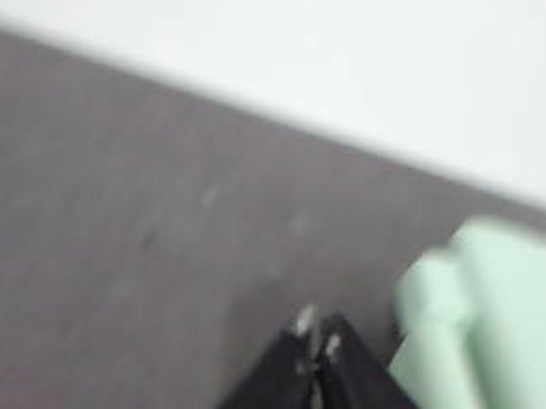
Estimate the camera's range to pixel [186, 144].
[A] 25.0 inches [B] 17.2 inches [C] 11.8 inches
A

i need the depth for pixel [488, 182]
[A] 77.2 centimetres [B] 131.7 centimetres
A

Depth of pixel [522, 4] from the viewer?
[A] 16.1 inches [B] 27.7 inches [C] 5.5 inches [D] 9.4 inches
B

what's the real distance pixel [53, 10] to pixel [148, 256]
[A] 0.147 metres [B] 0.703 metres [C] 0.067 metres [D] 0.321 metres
D

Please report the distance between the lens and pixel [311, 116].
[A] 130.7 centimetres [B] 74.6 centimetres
B

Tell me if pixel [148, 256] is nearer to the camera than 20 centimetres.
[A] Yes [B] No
B

